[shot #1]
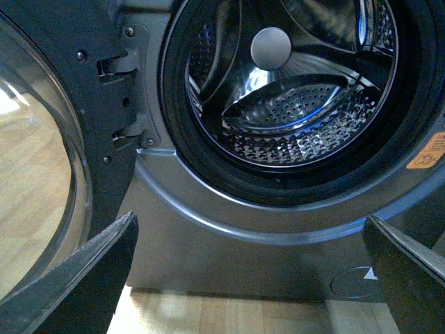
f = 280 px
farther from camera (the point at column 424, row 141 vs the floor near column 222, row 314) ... The floor near column 222, row 314
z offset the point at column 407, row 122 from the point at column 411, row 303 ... 31.6 cm
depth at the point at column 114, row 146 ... 35.5 cm
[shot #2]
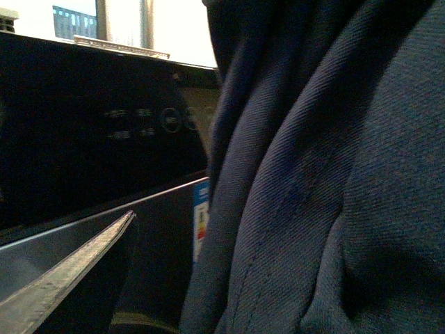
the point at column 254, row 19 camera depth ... 7.8 cm
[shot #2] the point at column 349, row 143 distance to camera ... 7.2 cm
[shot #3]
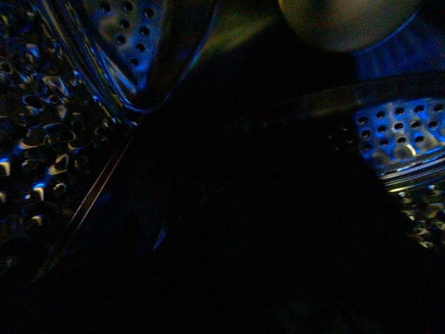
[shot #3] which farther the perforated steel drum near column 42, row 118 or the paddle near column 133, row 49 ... The paddle
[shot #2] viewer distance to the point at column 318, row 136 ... 7.4 cm
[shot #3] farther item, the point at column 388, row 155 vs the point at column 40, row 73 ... The point at column 388, row 155
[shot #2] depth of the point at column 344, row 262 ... 7.2 cm
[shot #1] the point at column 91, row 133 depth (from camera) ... 30.7 cm
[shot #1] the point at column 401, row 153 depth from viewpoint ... 41.4 cm
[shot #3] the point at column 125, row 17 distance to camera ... 26.7 cm
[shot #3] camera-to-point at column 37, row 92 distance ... 24.1 cm
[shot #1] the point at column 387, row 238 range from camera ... 8.5 cm
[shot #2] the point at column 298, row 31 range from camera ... 7.6 cm
